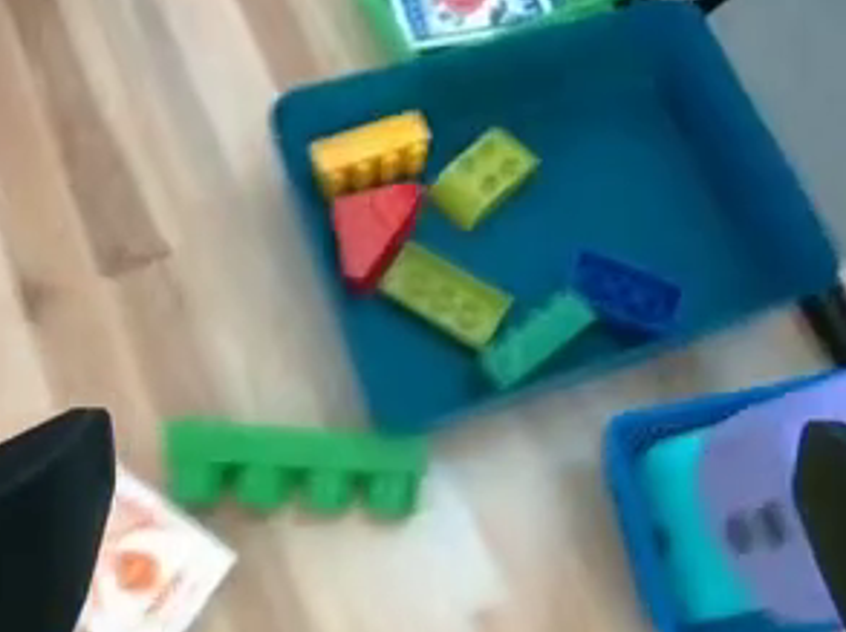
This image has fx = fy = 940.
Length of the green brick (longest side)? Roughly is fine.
12 centimetres
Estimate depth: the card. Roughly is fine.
43 centimetres
